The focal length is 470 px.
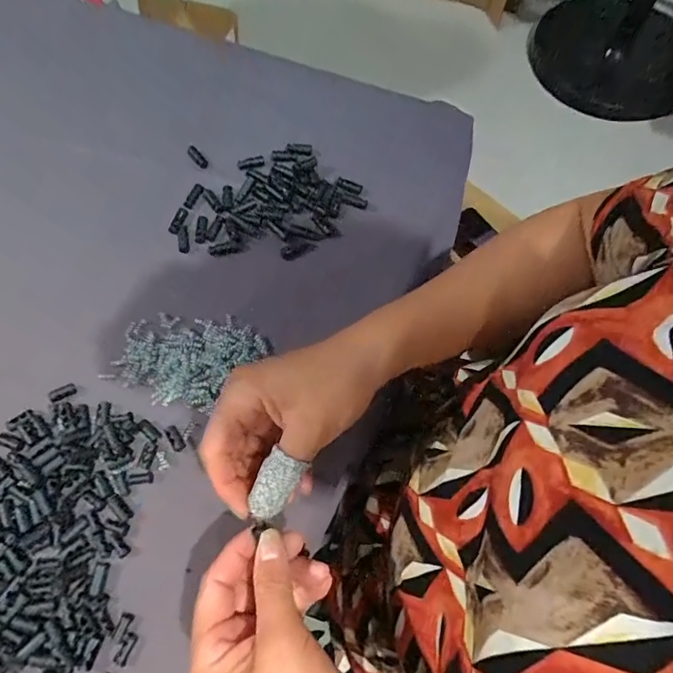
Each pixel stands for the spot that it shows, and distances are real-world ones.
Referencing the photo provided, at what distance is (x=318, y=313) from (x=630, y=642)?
0.399m

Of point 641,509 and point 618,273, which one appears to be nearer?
point 641,509

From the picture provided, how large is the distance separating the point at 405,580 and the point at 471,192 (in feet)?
2.515

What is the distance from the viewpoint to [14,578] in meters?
0.311

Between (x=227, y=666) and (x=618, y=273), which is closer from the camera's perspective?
(x=227, y=666)

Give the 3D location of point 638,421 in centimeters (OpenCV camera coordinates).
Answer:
(13.2, 3.7, 20.4)

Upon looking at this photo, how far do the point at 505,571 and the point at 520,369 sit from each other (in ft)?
0.342

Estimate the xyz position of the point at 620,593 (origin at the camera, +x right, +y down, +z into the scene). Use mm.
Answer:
(112, 102, 185)

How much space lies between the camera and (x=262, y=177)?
44.7 centimetres

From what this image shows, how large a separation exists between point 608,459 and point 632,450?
10mm

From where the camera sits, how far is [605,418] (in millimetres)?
211

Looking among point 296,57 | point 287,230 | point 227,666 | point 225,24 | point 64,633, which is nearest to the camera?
point 227,666

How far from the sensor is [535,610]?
200mm

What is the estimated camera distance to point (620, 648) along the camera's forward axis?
0.176m

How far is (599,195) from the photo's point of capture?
0.341 meters

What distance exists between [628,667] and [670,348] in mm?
126

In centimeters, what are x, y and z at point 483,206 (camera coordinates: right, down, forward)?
(28.3, -25.1, 90.0)

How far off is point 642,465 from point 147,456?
12.13 inches

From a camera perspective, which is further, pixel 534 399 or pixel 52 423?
pixel 52 423

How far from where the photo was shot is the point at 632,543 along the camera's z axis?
0.191 metres

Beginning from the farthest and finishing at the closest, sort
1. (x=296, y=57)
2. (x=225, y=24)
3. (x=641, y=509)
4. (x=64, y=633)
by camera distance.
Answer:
(x=296, y=57) > (x=225, y=24) > (x=64, y=633) > (x=641, y=509)

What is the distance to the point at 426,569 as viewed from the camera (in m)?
0.285

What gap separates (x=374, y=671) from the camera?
14.00 inches
